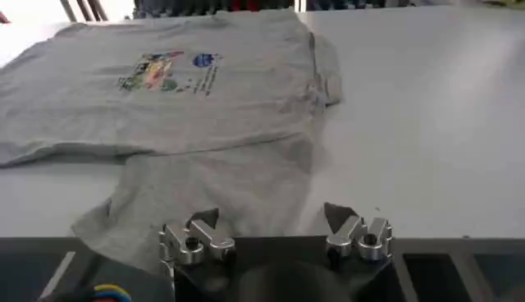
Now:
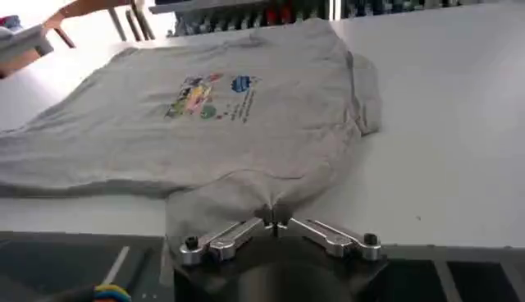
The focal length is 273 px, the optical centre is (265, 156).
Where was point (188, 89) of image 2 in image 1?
[146, 64]
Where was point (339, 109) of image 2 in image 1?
[302, 83]
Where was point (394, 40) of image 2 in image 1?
[353, 25]
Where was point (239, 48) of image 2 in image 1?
[200, 28]
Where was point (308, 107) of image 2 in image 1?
[272, 81]
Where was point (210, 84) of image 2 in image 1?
[170, 59]
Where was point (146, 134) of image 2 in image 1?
[97, 106]
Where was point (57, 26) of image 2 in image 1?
out of view
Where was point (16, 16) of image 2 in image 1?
out of view
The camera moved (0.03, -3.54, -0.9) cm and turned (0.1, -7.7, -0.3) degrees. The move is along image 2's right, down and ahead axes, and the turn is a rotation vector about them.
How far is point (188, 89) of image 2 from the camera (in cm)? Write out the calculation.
Match in image 1: (146, 64)
Lens distortion: small
Without the rotation = (146, 64) rotated by (-0.1, 7.7, 0.3) degrees = (188, 68)
Parallax in y = 68 − 89 = -21 px
Pixels from centre = 68 − 156 = -88 px
Depth = (focal length × move down − pixels from centre × move ahead) ÷ parallax = (273 × (-3.54) − (-88) × (-0.9)) ÷ (-21) = (-966.42 − 79.2) ÷ (-21) = -1045.62 ÷ (-21) = 49.8 cm
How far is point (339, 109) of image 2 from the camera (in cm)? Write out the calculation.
Match in image 1: (302, 83)
Lens distortion: small
Without the rotation = (302, 83) rotated by (-0.1, 7.7, 0.3) degrees = (341, 82)
Parallax in y = 82 − 109 = -27 px
Pixels from centre = 82 − 156 = -74 px
Depth = (focal length × move down − pixels from centre × move ahead) ÷ parallax = (273 × (-3.54) − (-74) × (-0.9)) ÷ (-27) = (-966.42 − 66.6) ÷ (-27) = -1033.02 ÷ (-27) = 38.3 cm
